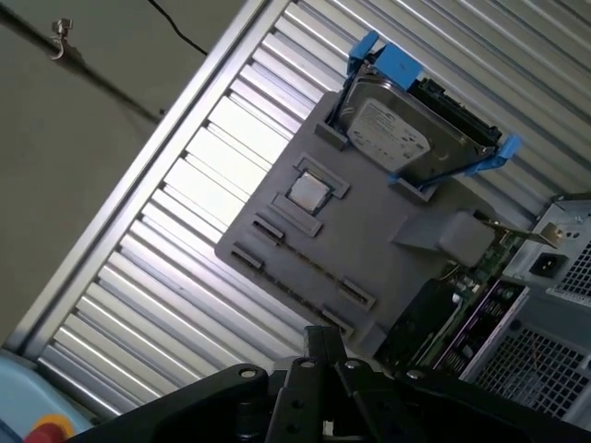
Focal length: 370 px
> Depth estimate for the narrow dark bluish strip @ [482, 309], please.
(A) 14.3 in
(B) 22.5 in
A
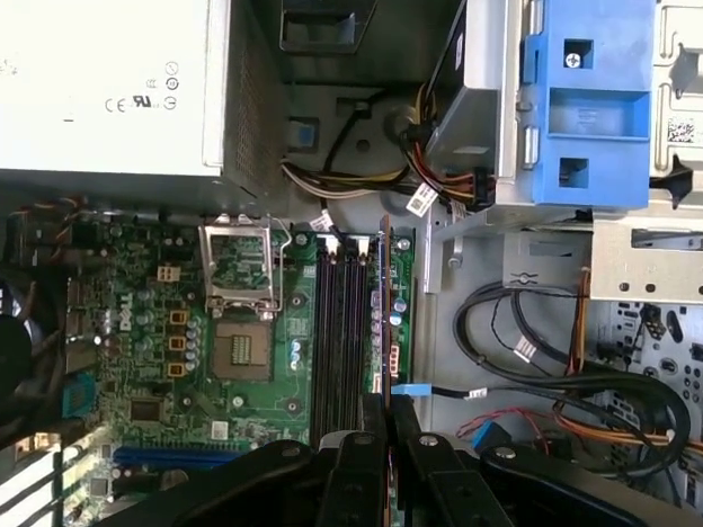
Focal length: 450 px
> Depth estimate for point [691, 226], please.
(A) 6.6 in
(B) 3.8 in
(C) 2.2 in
A
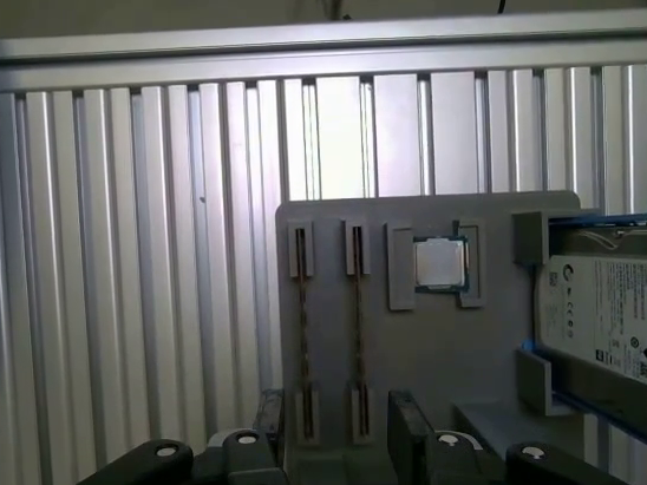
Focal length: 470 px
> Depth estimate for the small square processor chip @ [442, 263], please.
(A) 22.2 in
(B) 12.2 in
B
